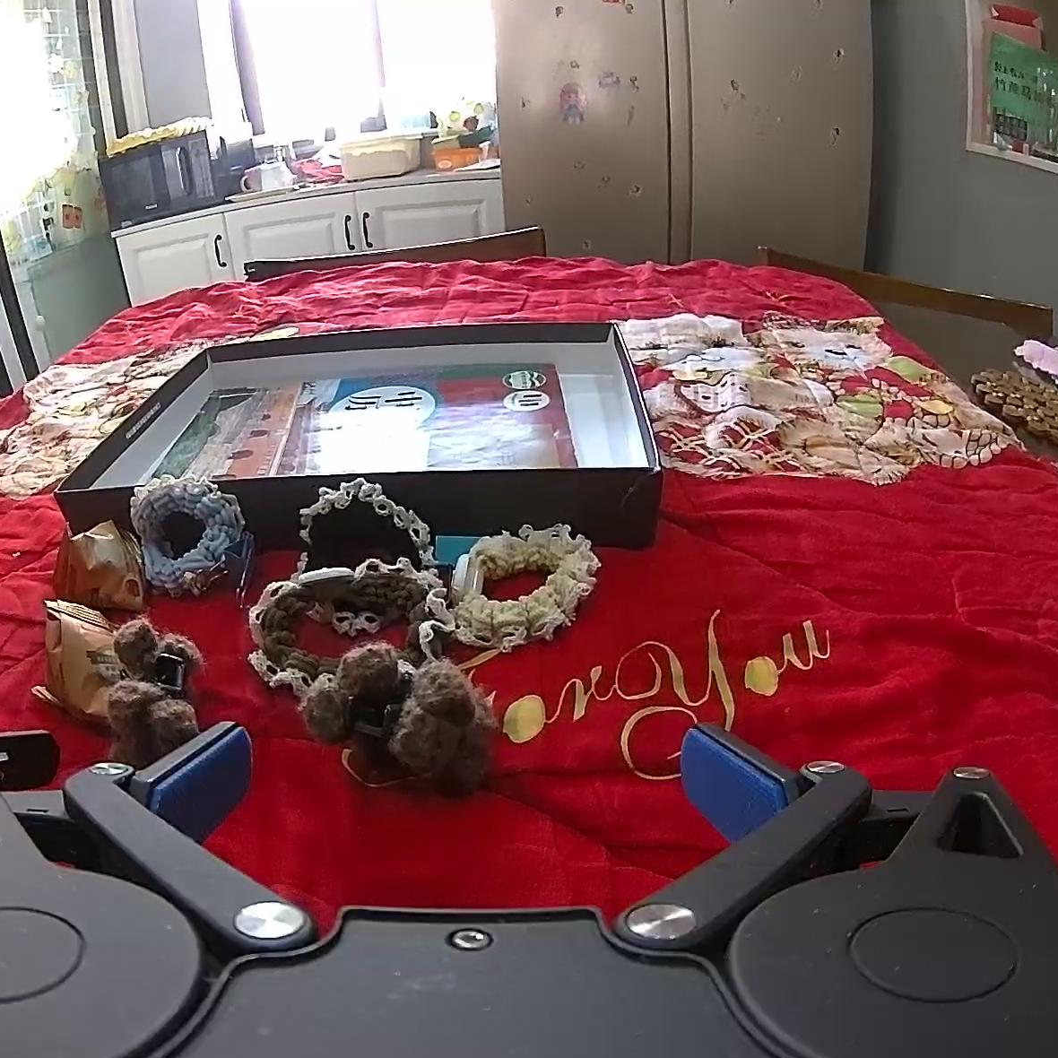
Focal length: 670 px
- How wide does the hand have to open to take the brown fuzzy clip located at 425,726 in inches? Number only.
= 2.3
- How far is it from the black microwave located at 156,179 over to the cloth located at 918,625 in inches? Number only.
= 92.7
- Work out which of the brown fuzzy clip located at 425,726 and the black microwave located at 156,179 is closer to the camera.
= brown fuzzy clip
